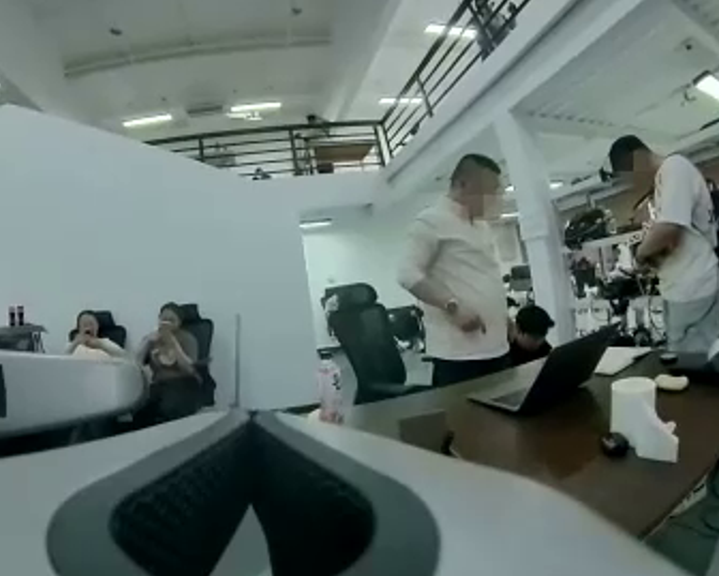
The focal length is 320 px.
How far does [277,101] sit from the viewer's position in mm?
6136

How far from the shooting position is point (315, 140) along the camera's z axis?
4.499 metres

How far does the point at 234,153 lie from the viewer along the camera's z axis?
4128mm

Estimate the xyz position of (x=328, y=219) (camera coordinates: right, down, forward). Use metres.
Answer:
(-0.468, -1.083, 5.065)

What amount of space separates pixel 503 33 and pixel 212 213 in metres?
3.131

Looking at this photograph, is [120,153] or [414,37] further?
[414,37]

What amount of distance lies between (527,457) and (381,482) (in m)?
0.695

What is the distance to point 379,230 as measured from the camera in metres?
5.364

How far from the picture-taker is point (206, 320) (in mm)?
2483

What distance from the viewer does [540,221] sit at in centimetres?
254.3

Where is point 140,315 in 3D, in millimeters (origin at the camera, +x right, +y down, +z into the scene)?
(-1858, 283, 2365)

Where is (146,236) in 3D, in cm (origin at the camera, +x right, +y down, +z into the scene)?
(-184.9, -43.5, 240.0)

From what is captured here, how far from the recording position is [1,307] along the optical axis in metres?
1.805

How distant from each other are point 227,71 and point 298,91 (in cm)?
159.0

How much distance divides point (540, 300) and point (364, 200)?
111.12 inches

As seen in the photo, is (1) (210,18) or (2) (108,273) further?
(1) (210,18)

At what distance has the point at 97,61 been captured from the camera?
12.179 ft

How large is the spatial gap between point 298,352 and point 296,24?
5327mm

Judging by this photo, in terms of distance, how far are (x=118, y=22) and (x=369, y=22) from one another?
399.4cm

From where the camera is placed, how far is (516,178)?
268.0 cm
